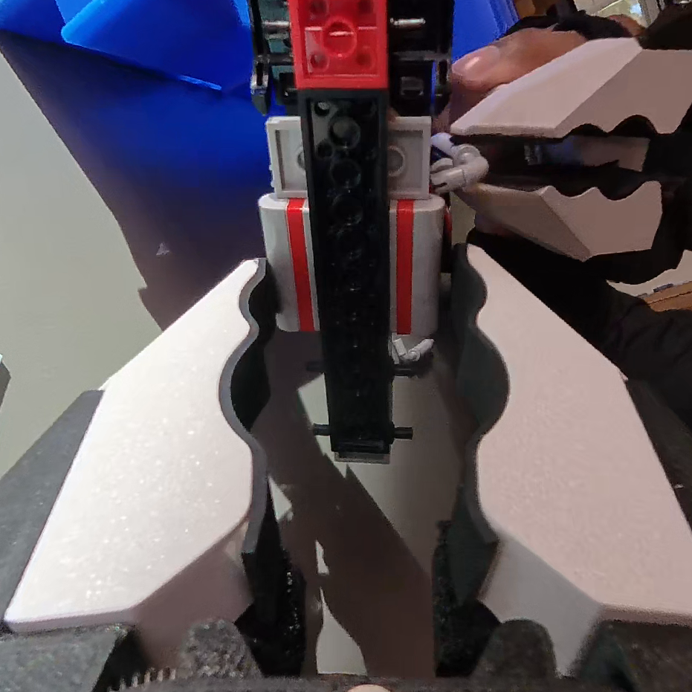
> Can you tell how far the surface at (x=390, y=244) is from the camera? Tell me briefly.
12.4 cm, roughly.
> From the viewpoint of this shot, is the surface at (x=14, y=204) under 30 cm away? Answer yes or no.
Yes.
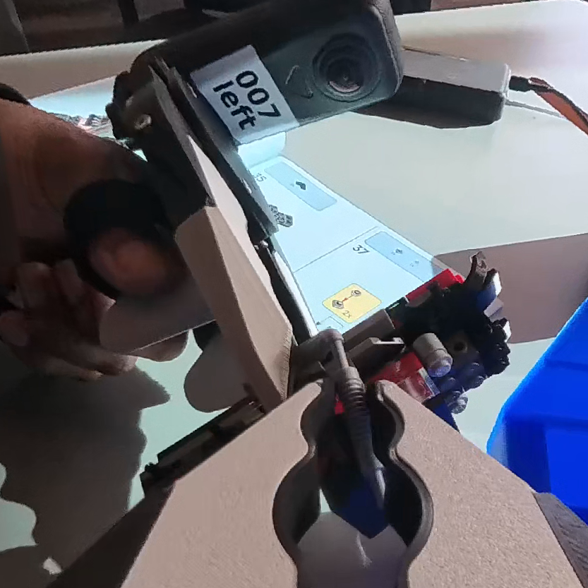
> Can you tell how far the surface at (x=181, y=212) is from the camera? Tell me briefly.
18.5 cm, roughly.
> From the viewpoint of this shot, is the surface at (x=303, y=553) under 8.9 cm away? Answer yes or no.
No.
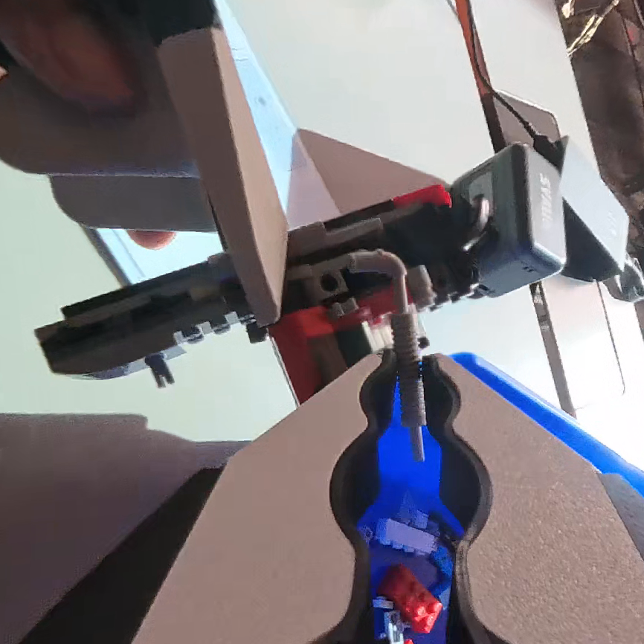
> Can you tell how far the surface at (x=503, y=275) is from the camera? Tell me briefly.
36.4 cm, roughly.
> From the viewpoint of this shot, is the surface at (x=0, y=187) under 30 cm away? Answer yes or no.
Yes.
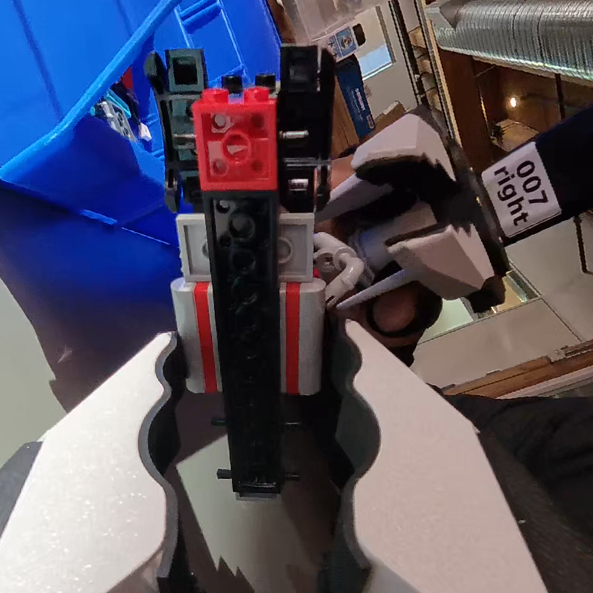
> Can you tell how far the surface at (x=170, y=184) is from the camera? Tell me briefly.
12.0 cm, roughly.
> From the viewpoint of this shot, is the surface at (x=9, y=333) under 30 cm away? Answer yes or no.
Yes.
